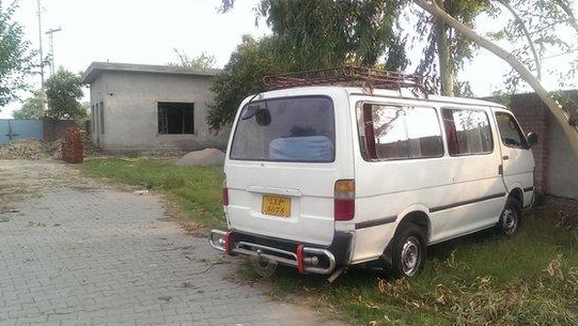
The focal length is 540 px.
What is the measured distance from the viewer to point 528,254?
5.82 meters

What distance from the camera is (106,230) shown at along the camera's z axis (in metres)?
8.16

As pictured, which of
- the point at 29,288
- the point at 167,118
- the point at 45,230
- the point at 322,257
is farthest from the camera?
the point at 167,118

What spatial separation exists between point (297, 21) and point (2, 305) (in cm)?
612

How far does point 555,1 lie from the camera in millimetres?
6902

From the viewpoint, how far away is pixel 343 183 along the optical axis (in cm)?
444

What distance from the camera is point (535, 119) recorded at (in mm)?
8588

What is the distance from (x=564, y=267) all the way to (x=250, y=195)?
3.21m

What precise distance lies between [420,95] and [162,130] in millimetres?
19576

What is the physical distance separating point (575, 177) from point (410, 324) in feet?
16.9

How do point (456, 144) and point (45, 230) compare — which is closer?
point (456, 144)

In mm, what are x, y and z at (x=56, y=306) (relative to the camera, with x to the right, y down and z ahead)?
(-2079, 1278, 4803)

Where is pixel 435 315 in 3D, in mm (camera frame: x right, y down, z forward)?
(1204, 1257, 4385)

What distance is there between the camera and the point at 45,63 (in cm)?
1417

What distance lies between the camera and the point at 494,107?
22.3 ft

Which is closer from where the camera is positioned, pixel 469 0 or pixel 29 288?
pixel 29 288

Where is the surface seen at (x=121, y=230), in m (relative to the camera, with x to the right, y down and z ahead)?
(-2.55, 1.02, 8.17)

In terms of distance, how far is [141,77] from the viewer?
2304 centimetres

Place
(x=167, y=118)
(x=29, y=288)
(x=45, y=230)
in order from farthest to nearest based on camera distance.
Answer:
(x=167, y=118)
(x=45, y=230)
(x=29, y=288)

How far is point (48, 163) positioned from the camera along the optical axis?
2124cm

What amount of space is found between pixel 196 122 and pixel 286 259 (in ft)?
65.7

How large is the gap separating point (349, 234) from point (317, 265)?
39cm
